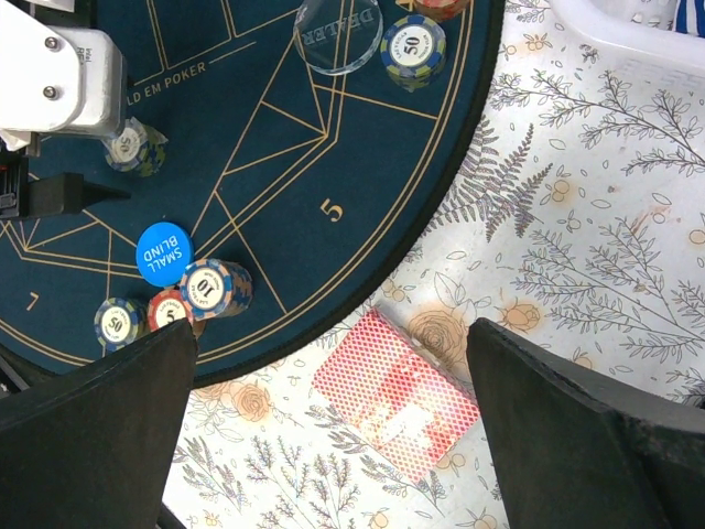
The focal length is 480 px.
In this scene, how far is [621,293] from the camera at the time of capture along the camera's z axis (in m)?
0.29

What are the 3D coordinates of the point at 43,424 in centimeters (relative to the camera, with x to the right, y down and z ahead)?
(-4.8, 2.5, 7.1)

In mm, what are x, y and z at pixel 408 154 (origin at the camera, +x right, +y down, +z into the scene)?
(37, -73, 320)

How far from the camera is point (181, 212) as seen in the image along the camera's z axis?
1.197ft

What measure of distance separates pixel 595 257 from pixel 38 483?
0.30 metres

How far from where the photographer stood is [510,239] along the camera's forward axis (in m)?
0.30

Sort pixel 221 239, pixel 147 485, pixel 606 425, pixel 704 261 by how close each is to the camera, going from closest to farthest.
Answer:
pixel 606 425 < pixel 147 485 < pixel 704 261 < pixel 221 239

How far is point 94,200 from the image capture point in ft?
0.99

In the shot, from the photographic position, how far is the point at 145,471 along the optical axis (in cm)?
10.8

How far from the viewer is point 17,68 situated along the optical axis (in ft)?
0.62

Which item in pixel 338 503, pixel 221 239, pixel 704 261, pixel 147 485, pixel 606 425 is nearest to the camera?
pixel 606 425

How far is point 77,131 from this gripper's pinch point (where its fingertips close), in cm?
14.8

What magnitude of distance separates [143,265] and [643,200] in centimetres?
34.6

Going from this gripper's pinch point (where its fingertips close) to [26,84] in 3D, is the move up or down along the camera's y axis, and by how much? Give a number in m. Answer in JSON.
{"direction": "up", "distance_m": 0.094}

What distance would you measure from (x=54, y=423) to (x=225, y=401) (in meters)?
0.29

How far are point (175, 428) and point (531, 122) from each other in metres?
0.27

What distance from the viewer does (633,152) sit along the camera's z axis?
289mm

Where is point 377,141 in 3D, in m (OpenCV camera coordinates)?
(0.016, -0.083, 0.326)

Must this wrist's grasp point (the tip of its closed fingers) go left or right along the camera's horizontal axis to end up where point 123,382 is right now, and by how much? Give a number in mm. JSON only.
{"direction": "left", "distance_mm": 41}

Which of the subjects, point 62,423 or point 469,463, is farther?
point 469,463

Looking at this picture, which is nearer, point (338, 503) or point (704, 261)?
point (704, 261)

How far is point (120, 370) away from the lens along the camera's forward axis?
0.317 ft

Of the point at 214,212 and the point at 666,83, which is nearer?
the point at 666,83

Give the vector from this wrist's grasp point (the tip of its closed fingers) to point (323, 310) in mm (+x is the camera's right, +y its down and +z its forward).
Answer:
(-14, 12, 182)

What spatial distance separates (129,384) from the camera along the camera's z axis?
99mm

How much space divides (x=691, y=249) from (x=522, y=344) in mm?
223

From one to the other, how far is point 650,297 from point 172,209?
13.06 inches
